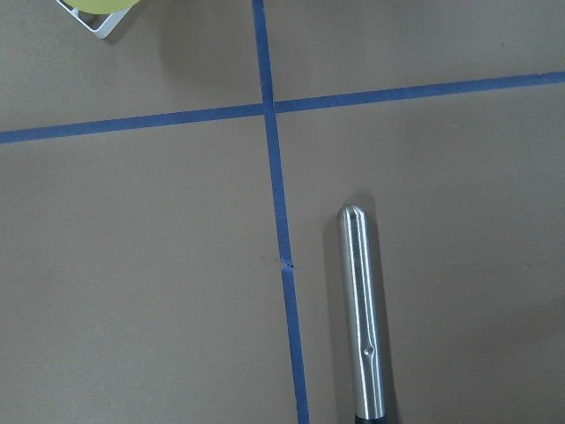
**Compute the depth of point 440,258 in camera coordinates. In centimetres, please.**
35.6

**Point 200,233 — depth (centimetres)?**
35.5

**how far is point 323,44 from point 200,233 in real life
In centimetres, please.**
19.4

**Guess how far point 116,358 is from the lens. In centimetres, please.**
35.7

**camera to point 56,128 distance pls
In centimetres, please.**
35.3

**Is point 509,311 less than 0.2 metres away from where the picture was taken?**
no

